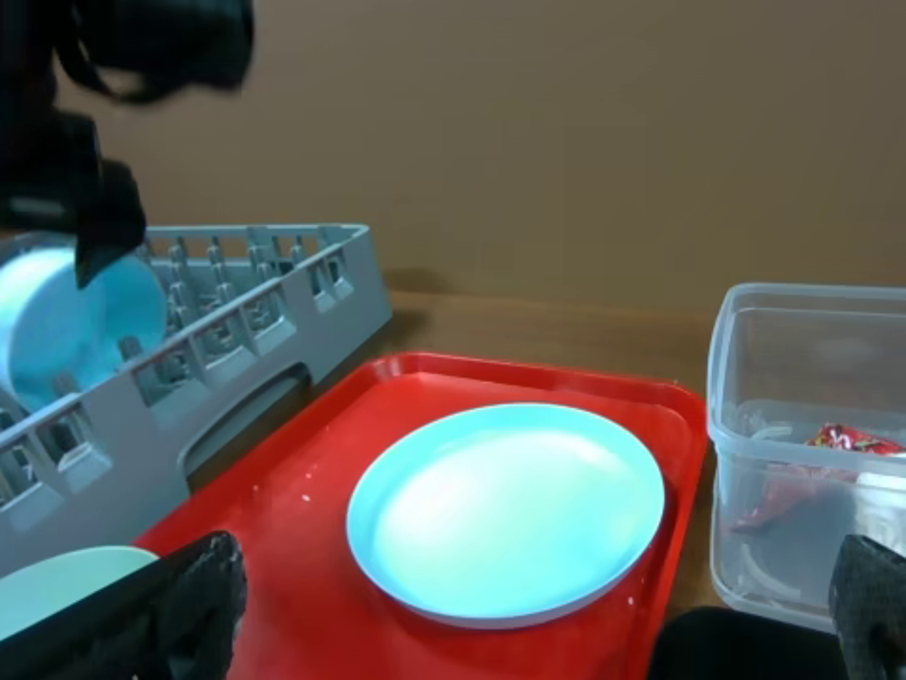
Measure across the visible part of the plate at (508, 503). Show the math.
True span: about 18.0 cm
Opposite edges: (348, 516), (661, 516)
Span in pixels = 661 - 348 = 313 px
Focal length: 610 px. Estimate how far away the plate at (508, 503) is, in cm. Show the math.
Depth = focal length * true span / span in pixels = 610 * 18.0 / 313 = 35.1 cm
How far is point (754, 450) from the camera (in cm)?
25.0
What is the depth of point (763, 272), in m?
0.58
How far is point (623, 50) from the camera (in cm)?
54.1
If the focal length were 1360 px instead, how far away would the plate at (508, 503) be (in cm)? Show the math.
Depth = focal length * true span / span in pixels = 1360 * 18.0 / 313 = 78.2 cm
